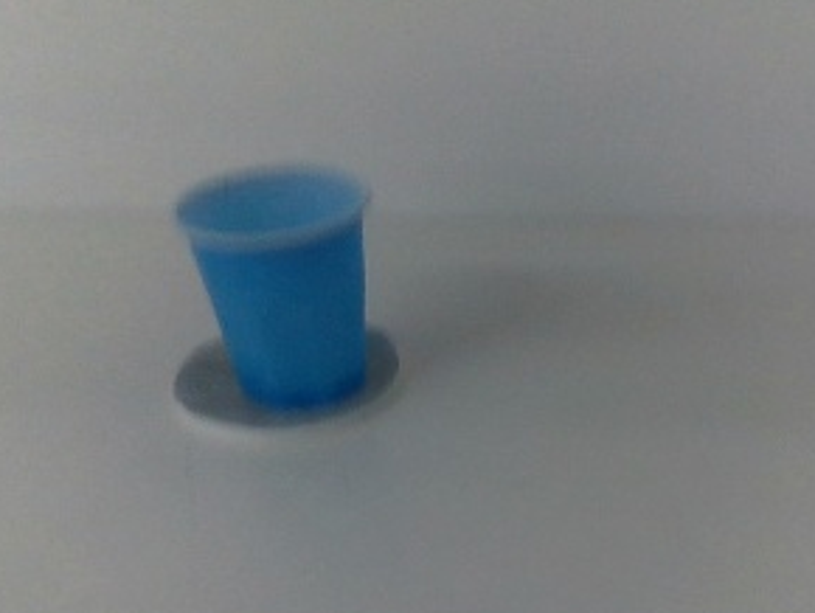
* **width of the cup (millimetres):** 56
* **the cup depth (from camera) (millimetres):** 469
